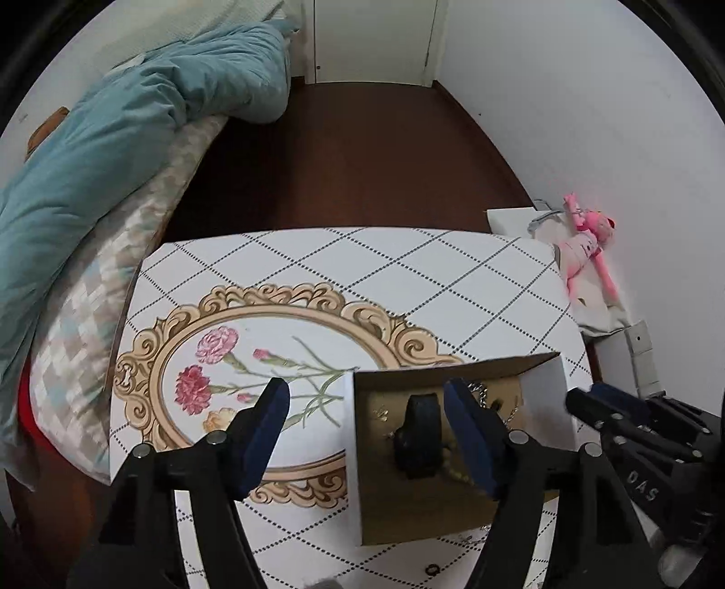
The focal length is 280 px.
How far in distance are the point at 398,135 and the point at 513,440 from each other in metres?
1.390

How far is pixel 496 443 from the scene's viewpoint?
0.074m

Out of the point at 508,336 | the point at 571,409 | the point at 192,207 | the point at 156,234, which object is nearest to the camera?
the point at 571,409

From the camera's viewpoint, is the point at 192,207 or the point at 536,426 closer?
the point at 536,426

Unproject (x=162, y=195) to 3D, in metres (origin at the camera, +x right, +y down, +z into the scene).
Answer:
(-0.340, -0.189, 0.348)

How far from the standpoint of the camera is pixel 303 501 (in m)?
0.188

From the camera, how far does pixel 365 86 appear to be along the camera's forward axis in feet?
4.759

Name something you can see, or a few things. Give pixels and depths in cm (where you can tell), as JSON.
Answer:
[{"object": "cardboard box", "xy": [453, 512], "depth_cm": 16.8}, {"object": "small dark ring", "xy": [433, 569]}]

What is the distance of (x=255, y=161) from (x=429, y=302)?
43.82 inches

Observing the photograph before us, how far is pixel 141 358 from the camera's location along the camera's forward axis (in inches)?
8.91

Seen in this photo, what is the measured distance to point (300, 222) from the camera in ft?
2.900

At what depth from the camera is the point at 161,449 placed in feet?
0.622

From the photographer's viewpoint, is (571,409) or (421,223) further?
(421,223)

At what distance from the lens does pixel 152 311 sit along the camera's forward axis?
0.250 meters

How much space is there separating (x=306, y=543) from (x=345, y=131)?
4.695 feet

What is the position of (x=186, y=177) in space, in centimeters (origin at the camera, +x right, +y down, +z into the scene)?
(-34.1, -24.9, 40.8)

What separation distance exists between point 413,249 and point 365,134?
1.124m

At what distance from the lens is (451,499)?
0.634 ft
